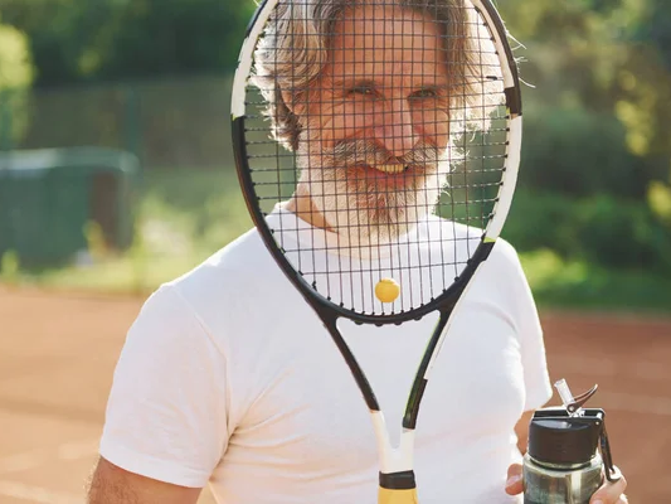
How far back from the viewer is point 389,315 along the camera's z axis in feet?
4.91

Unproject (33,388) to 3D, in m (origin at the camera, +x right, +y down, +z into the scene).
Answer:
(-2.05, 0.93, 6.89)

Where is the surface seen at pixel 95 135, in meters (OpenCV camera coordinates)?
(-3.46, -1.68, 14.60)

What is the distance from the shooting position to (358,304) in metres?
1.57

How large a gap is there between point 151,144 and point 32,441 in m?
9.36

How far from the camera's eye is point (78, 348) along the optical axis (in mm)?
8377

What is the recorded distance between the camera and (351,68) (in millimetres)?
1547

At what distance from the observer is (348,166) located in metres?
1.55

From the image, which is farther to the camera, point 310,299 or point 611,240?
point 611,240

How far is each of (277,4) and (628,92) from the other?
409 inches

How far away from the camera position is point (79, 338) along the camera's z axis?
28.8 ft

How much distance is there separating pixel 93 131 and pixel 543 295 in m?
7.11

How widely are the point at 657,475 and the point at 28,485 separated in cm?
305

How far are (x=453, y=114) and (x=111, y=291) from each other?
1016 centimetres

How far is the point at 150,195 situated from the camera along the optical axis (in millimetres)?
13589

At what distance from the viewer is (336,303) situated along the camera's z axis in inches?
61.0

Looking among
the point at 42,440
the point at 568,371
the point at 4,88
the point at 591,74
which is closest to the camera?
the point at 42,440

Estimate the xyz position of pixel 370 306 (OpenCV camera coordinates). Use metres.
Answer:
(0.05, 0.08, 1.57)

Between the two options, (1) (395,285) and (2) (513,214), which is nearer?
(1) (395,285)

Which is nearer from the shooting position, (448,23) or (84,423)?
(448,23)

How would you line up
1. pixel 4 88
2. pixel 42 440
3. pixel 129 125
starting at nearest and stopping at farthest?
pixel 42 440
pixel 129 125
pixel 4 88

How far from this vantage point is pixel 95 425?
233 inches

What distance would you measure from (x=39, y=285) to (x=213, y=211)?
225cm
